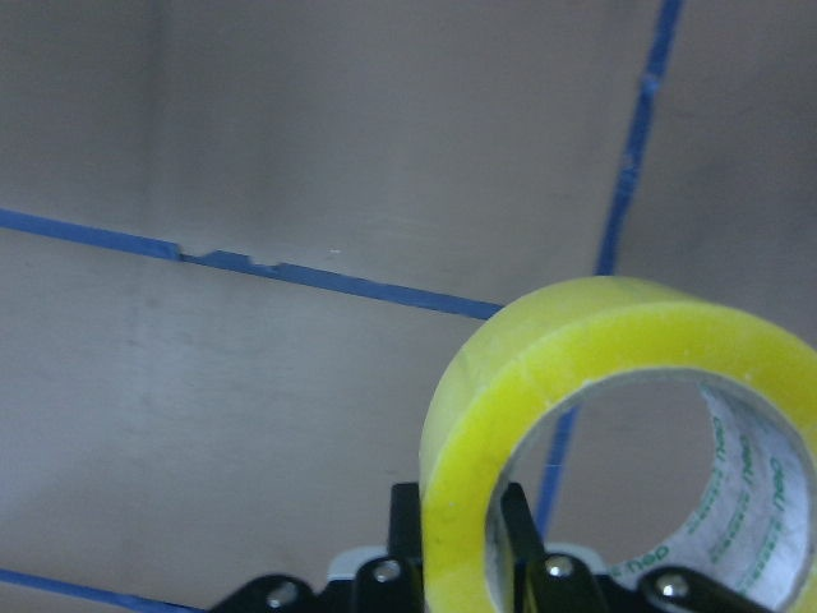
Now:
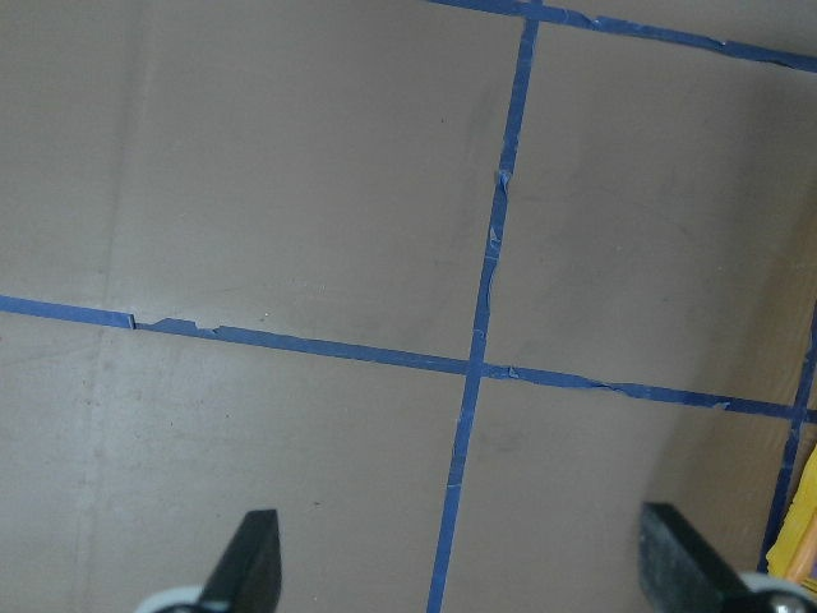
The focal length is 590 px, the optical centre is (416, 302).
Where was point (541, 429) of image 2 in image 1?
[666, 408]
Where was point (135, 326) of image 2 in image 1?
[181, 258]
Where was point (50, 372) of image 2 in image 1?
[87, 307]
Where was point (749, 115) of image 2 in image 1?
out of view
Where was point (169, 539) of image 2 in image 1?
[223, 497]
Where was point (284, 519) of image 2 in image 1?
[353, 487]
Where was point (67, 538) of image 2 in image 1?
[113, 487]
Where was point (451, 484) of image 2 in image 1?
[548, 463]
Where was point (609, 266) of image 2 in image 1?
[784, 208]
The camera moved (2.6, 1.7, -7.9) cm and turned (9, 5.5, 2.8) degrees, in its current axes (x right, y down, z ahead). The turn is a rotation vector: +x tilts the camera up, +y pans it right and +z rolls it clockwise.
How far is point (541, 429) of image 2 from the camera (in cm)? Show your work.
Match in image 1: (666, 408)
Lens distortion: small
Corrected for the turn = (666, 408) rotated by (-9, -5.5, -2.8) degrees = (617, 490)
Shift in x = 617 - 541 = 76 px
Pixels from centre = 617 - 416 = 201 px
Depth = (focal length × move right - pixels from centre × move ahead) / shift = (590 × 2.6 - 201 × (-7.9)) / 76 = (1534 - (-1587.9)) / 76 = 3121.9 / 76 = 41.1 cm
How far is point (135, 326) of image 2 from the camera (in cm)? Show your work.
Match in image 1: (181, 258)
Lens distortion: small
Corrected for the turn = (181, 258) rotated by (-9, -5.5, -2.8) degrees = (112, 365)
Shift in y = 365 - 326 = 39 px
Pixels from centre = 365 - 302 = 63 px
Depth = (focal length × move down - pixels from centre × move ahead) / shift = (590 × 1.7 - 63 × (-7.9)) / 39 = (1003 - (-497.7)) / 39 = 1500.7 / 39 = 38.5 cm
